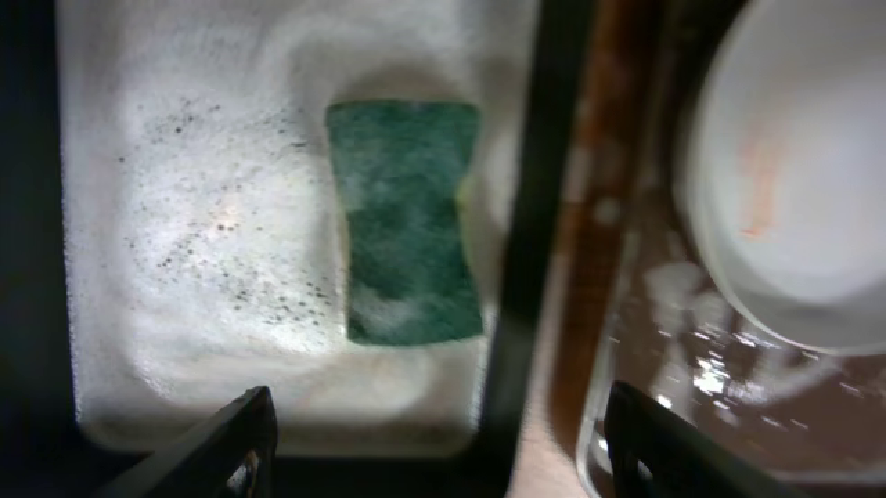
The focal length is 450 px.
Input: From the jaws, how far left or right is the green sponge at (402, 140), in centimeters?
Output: 1.4cm left.
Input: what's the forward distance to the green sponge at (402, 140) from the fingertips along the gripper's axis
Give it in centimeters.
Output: About 8.4cm.
